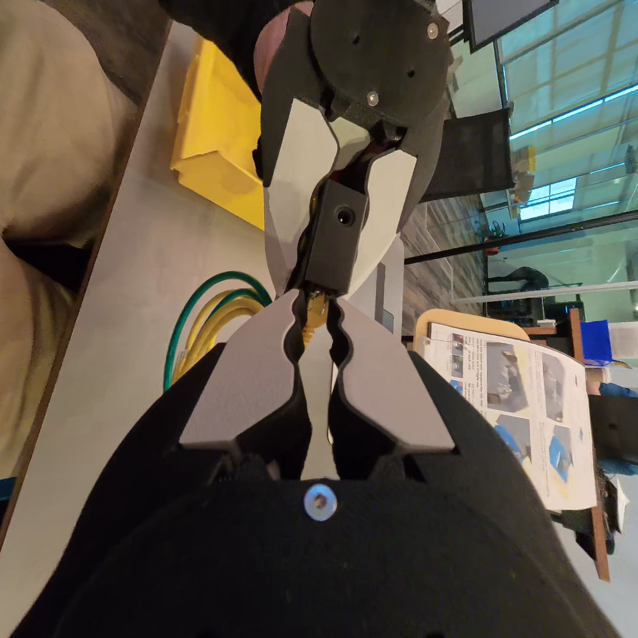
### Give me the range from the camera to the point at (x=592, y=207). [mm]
4763 mm

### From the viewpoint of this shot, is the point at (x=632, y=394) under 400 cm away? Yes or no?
Yes

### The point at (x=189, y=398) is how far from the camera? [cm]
7 cm

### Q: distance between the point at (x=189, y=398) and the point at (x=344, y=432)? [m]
0.04 m

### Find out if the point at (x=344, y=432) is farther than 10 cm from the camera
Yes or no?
No

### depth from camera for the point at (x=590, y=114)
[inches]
181 in

